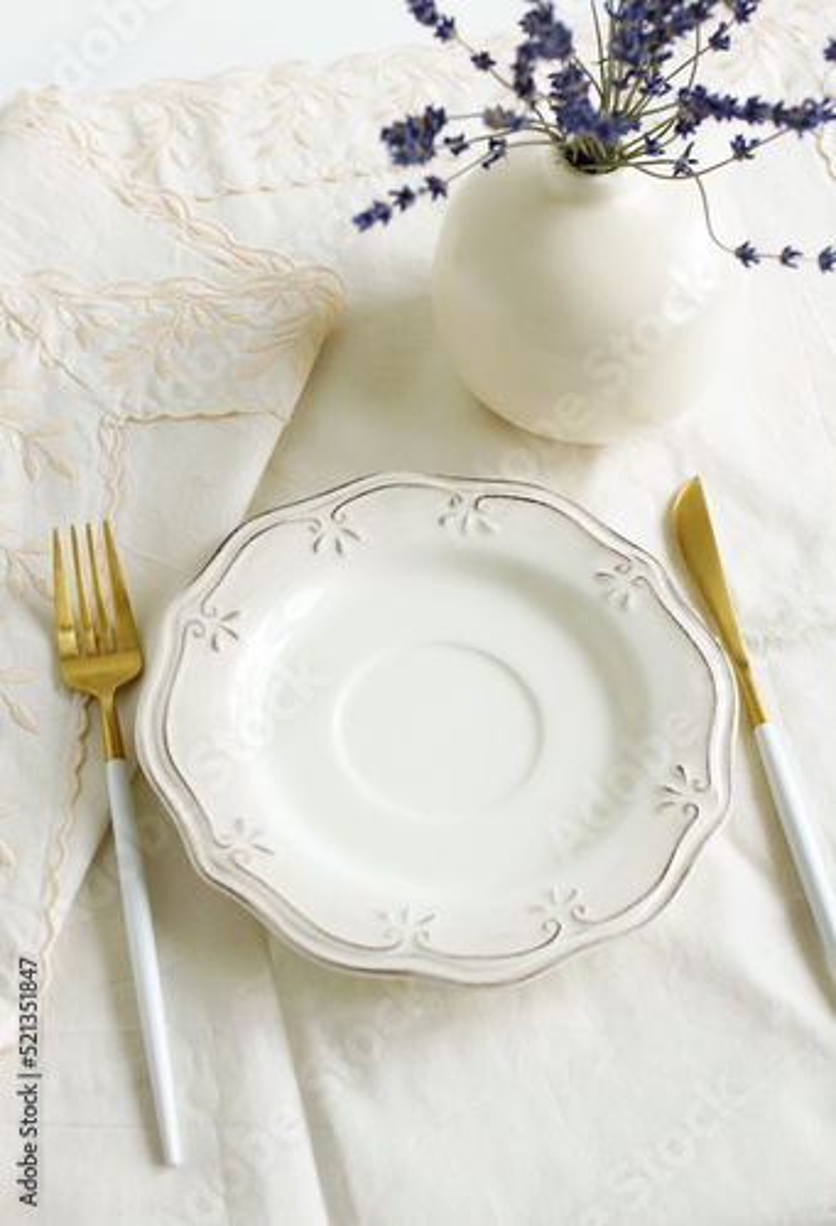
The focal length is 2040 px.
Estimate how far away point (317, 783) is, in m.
0.604
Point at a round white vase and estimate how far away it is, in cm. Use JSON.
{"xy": [582, 295], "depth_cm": 62.2}
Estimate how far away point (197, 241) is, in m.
0.718
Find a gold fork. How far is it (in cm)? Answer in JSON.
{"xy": [101, 680], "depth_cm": 62.5}
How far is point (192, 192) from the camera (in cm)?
73.4
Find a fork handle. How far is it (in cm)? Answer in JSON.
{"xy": [143, 955], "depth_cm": 58.2}
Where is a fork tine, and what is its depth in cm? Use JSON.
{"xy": [121, 597], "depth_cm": 63.9}
